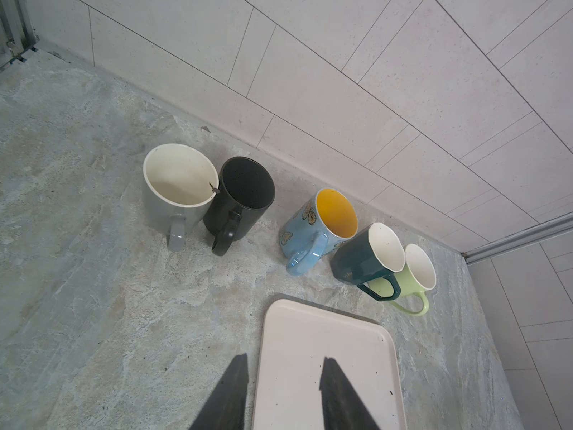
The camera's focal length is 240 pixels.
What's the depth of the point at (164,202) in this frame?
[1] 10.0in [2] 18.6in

1

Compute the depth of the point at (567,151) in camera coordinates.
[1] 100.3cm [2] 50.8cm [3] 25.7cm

2

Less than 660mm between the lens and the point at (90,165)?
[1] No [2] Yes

2

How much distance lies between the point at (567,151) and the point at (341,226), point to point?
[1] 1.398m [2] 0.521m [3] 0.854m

2

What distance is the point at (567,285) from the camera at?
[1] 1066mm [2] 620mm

2

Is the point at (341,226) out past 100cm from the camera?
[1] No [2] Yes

1

